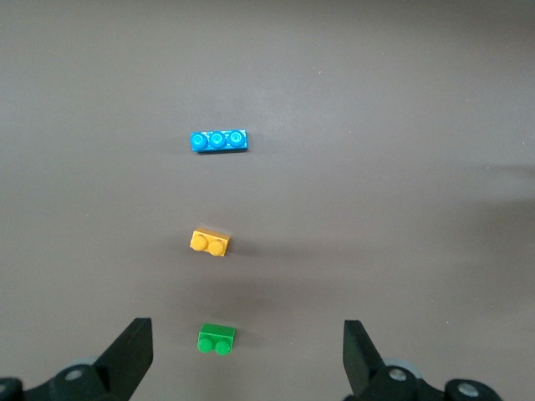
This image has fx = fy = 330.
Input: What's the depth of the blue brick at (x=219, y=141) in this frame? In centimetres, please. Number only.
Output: 54.0
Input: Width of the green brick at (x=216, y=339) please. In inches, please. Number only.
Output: 2.6
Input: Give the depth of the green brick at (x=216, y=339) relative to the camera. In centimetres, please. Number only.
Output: 58.4
